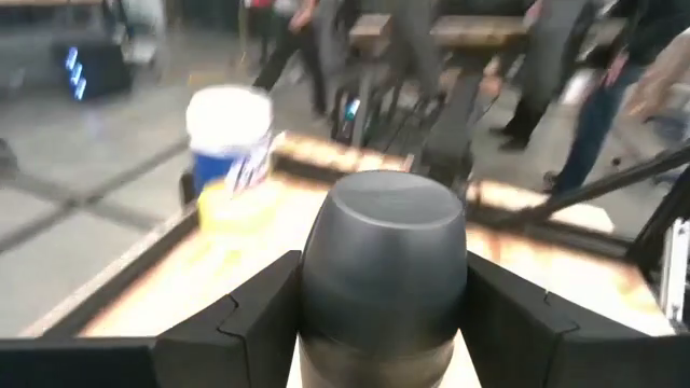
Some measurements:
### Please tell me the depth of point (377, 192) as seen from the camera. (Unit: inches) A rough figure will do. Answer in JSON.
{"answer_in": 4}

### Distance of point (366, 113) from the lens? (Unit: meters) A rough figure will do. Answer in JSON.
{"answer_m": 1.99}

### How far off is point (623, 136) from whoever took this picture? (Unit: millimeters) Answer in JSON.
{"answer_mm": 3289}

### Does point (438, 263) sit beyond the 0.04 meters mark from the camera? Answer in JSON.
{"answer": true}

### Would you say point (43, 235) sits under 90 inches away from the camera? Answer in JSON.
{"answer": true}

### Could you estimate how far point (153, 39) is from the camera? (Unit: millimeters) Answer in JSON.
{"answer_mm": 4781}

